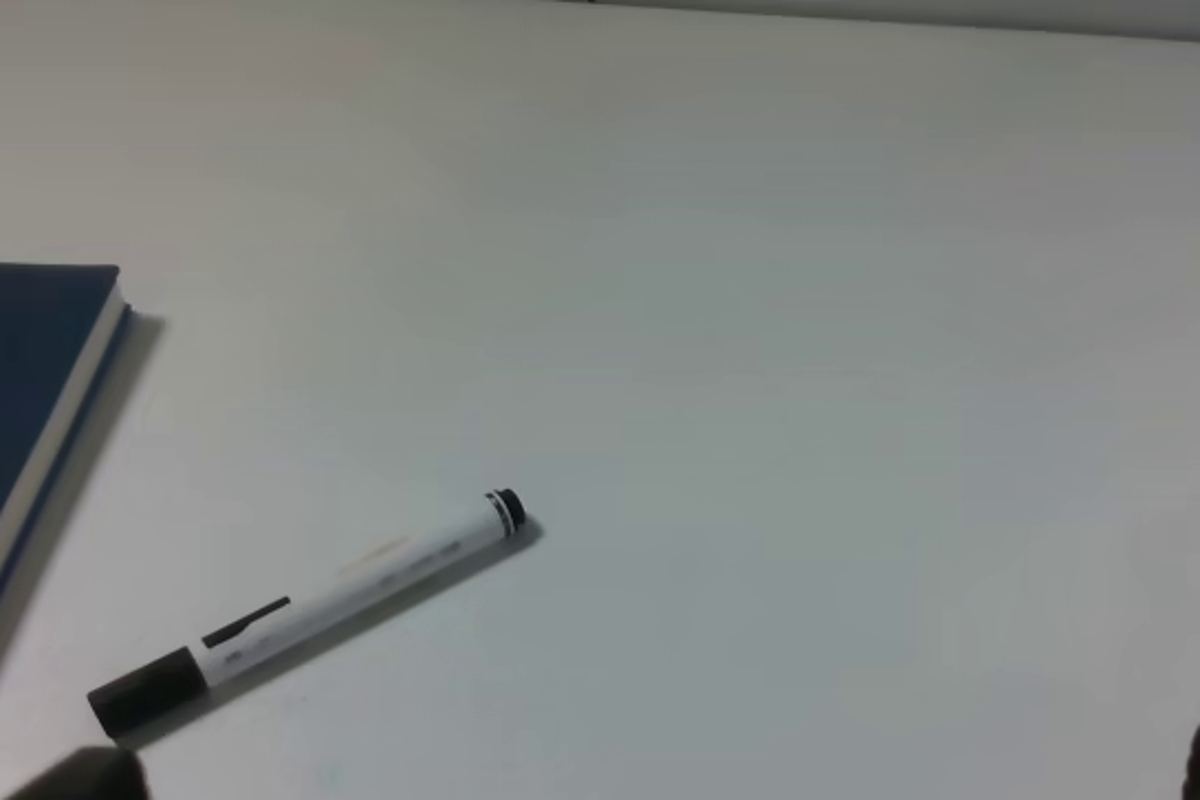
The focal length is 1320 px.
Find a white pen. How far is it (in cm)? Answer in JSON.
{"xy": [186, 675], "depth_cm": 40.0}
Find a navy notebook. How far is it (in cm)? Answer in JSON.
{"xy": [14, 336], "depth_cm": 47.5}
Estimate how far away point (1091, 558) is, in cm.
43.7
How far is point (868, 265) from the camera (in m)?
0.53
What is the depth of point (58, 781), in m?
0.11
